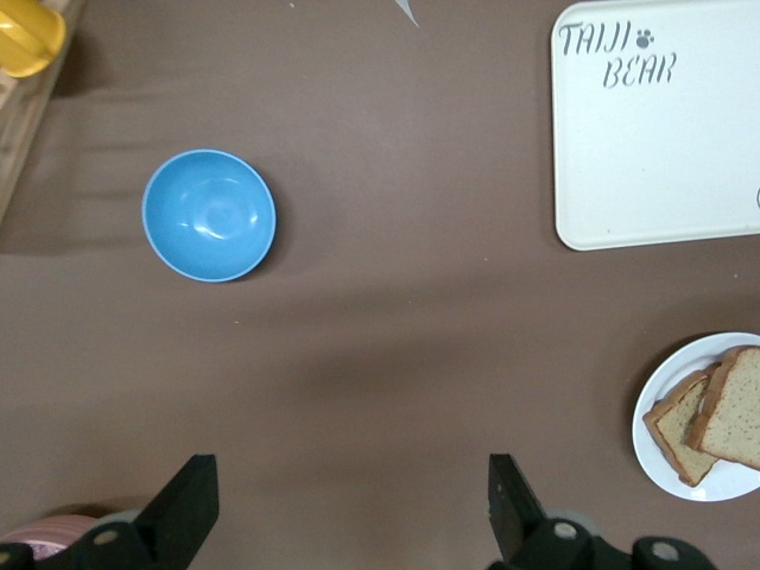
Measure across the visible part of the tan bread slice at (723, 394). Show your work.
Actual size ≈ 11.4 cm
Endpoints: (723, 359), (723, 457)
Size in pixels = 457 - 359 = 98 px
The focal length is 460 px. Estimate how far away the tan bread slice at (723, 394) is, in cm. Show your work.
Distance = focal length × actual size / size in pixels = 460 × 11.4 / 98 = 53.5 cm
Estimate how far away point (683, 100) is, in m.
0.518
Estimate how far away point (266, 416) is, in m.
0.568
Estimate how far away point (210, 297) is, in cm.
53.9
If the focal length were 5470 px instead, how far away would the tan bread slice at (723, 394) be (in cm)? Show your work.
Distance = focal length × actual size / size in pixels = 5470 × 11.4 / 98 = 636.3 cm
